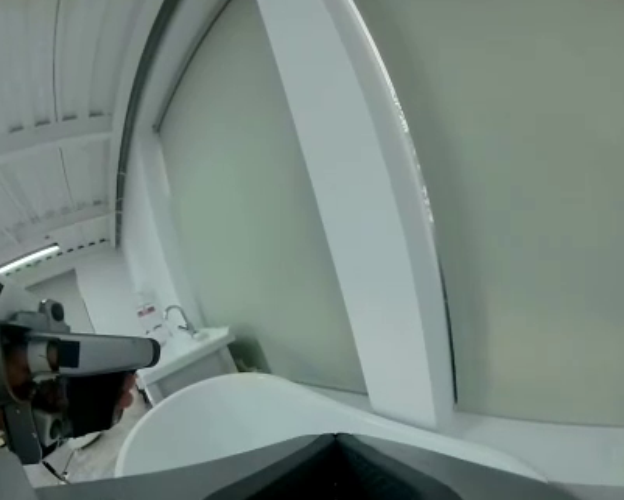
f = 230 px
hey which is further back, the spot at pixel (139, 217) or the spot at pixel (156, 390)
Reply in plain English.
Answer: The spot at pixel (139, 217) is the more distant one.
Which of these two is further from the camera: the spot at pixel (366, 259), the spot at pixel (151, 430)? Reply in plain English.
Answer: The more distant is the spot at pixel (151, 430).
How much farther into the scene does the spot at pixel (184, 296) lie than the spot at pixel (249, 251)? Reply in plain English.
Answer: 564 millimetres, approximately.
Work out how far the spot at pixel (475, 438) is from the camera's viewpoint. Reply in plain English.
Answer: It's about 439 millimetres away.
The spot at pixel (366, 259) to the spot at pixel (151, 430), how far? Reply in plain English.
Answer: I get 1000 millimetres.
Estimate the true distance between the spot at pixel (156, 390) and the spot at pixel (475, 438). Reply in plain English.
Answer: Estimated: 1305 millimetres.
